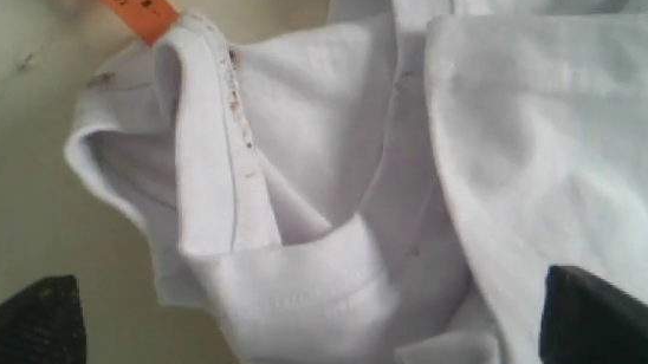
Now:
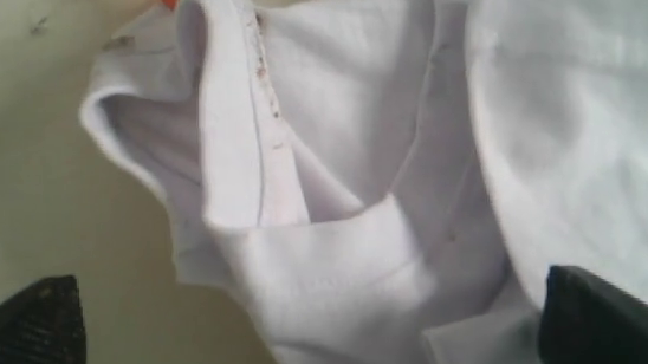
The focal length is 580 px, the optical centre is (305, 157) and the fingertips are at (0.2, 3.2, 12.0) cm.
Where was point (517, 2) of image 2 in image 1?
[471, 36]
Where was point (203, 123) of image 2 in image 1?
[179, 158]
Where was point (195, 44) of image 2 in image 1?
[172, 81]
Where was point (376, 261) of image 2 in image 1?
[343, 278]
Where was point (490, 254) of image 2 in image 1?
[451, 268]
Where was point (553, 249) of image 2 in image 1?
[510, 263]
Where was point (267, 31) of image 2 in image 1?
[241, 65]
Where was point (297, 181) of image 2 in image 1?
[269, 206]
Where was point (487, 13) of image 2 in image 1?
[444, 46]
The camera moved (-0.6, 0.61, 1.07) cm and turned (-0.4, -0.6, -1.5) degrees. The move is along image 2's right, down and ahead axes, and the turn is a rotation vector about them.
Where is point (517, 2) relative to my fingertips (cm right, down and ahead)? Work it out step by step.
In image 1: (471, 36)
Lens distortion: small
With the camera's turn undone = (471, 36) rotated by (0.4, 0.6, 1.5) degrees = (481, 36)
Parallax in x = 481 − 517 = -36 px
Pixels from centre = 481 − 305 = 176 px
Depth = (focal length × move right − pixels from centre × move ahead) / parallax = (580 × (-0.6) − 176 × 1.07) / (-36) = (-348 − 188.32) / (-36) = -536.32 / (-36) = 14.9 cm
Right of the camera = (x − centre x) × depth / focal length = (517 − 305) × 14.9 / 580 = 5.4 cm
Down from the camera = (y − centre y) × depth / focal length = (2 − 157) × 14.9 / 580 = -4.0 cm
Offset = (right, down, depth) − fingertips = (5.4, -4.0, 14.9) − (0.2, 3.2, 12.0) = (5.2, -7.2, 2.9) cm
Between the fingers? no
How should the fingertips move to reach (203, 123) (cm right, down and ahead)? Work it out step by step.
In image 1: (179, 158)
Lens distortion: small
With the camera's turn undone = (179, 158) rotated by (0.4, 0.6, 1.5) degrees = (185, 151)
Parallax in y = 151 − 123 = 28 px
Pixels from centre = 151 − 157 = -6 px
Depth = (focal length × move down − pixels from centre × move ahead) / parallax = (580 × 0.61 − (-6) × 1.07) / 28 = (353.8 − (-6.42)) / 28 = 360.22 / 28 = 12.9 cm
Right of the camera = (x − centre x) × depth / focal length = (203 − 305) × 12.9 / 580 = -2.3 cm
Down from the camera = (y − centre y) × depth / focal length = (123 − 157) × 12.9 / 580 = -0.8 cm
Offset = (right, down, depth) − fingertips = (-2.3, -0.8, 12.9) − (0.2, 3.2, 12.0) = (-2.5, -4.0, 0.9) cm
Between the fingers? no
